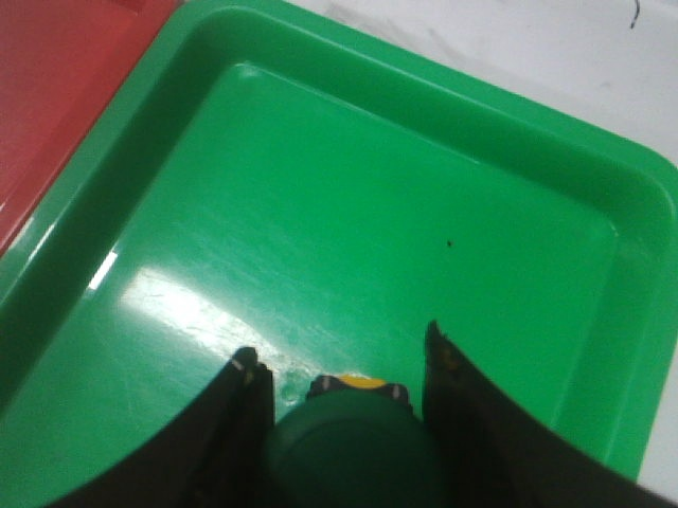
Operator: Check the photo: how much farther is the spot at column 639, row 20 than the spot at column 665, row 187?
Robot: I'd say 64 millimeters.
Operator: Which has the larger depth value, the spot at column 117, row 409 or the green button located at column 350, row 450?
Robot: That would be the spot at column 117, row 409.
Operator: How far apart are the spot at column 117, row 409 and the green button located at column 350, row 450 in real space, point to point?
Robot: About 168 millimeters apart.
Operator: What is the depth value of the spot at column 429, row 200?
Robot: 259 millimeters, roughly.
Operator: Is the spot at column 525, row 434 at less than 40 millimeters from the camera? Yes or no?
Robot: no
Operator: is the spot at column 25, row 178 closer than 500 millimeters to the camera
Yes or no?
Robot: yes
